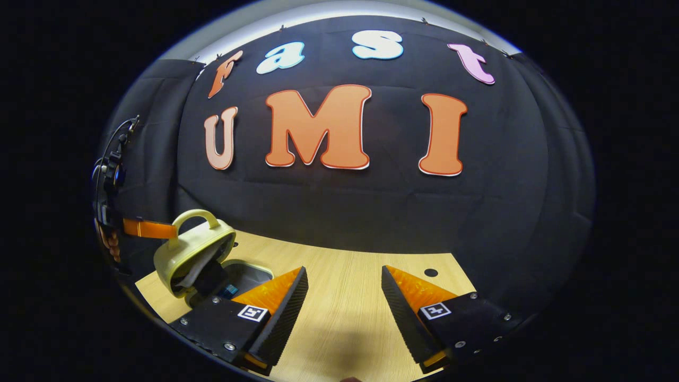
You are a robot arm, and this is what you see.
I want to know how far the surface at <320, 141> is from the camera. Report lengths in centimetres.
49.8 cm
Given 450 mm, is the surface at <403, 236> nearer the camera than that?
No
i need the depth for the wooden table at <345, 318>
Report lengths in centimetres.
33.3 cm
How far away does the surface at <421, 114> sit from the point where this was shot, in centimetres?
42.6 cm
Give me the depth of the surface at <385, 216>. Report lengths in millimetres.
558 mm
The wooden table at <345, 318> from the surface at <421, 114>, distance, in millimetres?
684 mm
